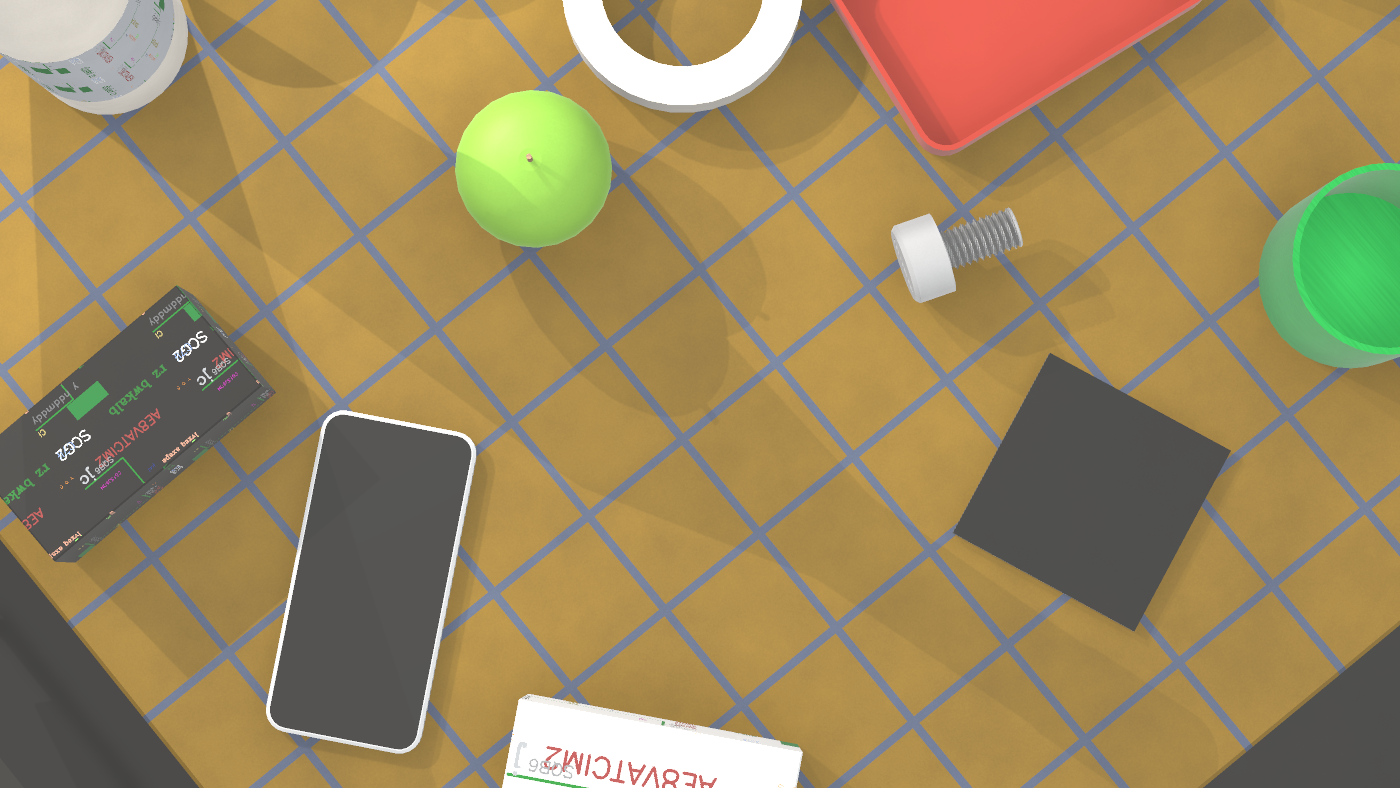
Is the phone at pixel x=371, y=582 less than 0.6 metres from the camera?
No.
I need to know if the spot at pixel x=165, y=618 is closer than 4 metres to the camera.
Yes.
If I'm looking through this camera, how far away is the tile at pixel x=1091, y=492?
1.52 metres.
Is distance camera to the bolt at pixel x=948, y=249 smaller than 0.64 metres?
No.
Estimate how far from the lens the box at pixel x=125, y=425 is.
1.47 metres.
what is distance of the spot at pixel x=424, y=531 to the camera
1.51 metres.
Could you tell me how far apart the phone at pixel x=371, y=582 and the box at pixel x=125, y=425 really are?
0.14 metres.
